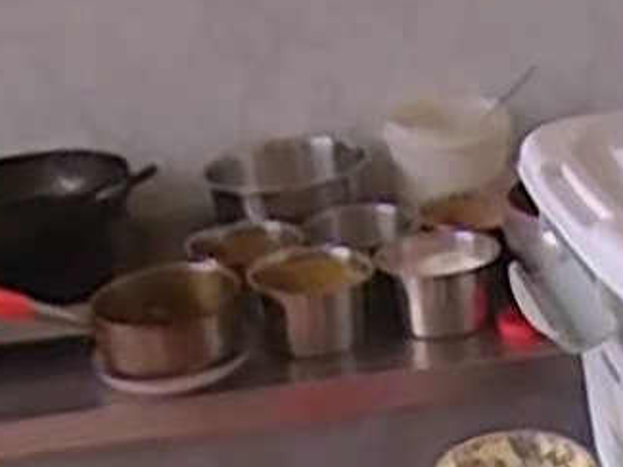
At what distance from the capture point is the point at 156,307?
1.669 meters

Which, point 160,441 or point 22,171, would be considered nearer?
point 160,441

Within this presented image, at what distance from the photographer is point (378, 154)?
6.523ft

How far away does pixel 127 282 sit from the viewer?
1704mm

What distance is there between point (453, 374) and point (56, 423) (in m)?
0.454

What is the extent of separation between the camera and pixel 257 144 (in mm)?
2132

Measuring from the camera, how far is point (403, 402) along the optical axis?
65.37 inches

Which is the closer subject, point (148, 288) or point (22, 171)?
point (148, 288)

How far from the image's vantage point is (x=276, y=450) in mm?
1668

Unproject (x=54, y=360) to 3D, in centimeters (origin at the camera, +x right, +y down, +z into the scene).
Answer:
(-30.0, 15.0, 173.7)

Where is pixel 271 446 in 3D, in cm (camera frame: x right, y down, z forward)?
(-4.5, 24.4, 166.9)

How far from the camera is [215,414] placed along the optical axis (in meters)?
1.673

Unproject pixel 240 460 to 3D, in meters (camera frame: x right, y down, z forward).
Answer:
(-0.080, 0.259, 1.674)

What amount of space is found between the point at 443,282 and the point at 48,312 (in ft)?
1.508

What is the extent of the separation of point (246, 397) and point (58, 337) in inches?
9.43

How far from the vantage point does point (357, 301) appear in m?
1.721

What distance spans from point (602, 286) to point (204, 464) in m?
0.963

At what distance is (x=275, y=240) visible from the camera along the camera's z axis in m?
1.911

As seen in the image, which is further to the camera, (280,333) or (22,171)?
(22,171)

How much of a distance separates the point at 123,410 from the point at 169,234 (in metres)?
0.376

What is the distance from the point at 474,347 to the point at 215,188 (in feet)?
1.535
